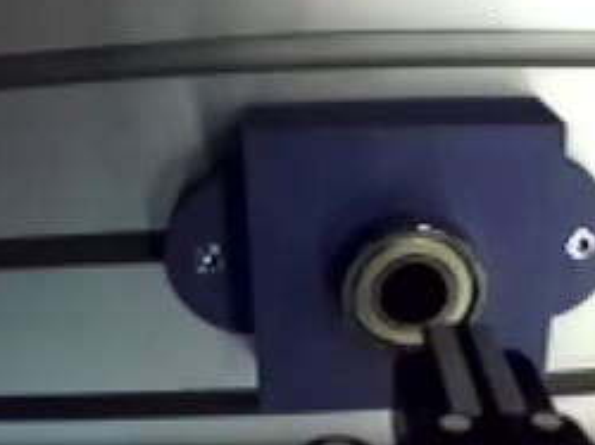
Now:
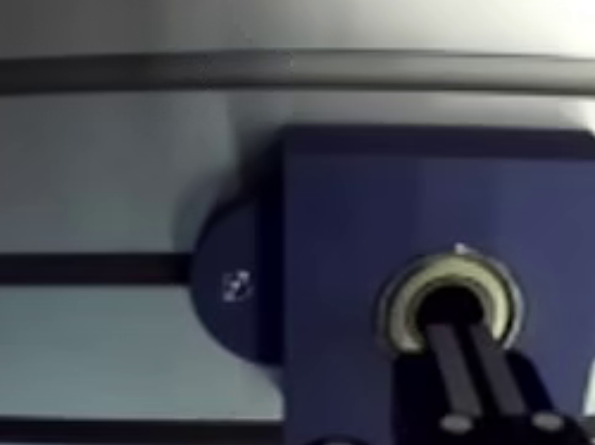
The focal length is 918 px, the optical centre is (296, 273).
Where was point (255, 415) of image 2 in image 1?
[232, 382]
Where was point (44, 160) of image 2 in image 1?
[25, 150]
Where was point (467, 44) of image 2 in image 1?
[416, 21]
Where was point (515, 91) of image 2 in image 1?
[465, 64]
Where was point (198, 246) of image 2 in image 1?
[171, 224]
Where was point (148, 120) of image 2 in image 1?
[120, 107]
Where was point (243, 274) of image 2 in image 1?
[214, 248]
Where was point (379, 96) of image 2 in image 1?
[335, 75]
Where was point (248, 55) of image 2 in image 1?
[211, 43]
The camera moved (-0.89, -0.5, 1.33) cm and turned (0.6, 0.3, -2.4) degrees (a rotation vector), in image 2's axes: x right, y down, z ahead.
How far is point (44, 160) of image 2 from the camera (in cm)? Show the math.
In image 1: (25, 150)
Lens distortion: too large to triangulate
Estimated depth ≈ 21.3 cm
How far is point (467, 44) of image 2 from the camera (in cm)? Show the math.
In image 1: (416, 21)
Lens distortion: too large to triangulate
Estimated depth ≈ 20.2 cm
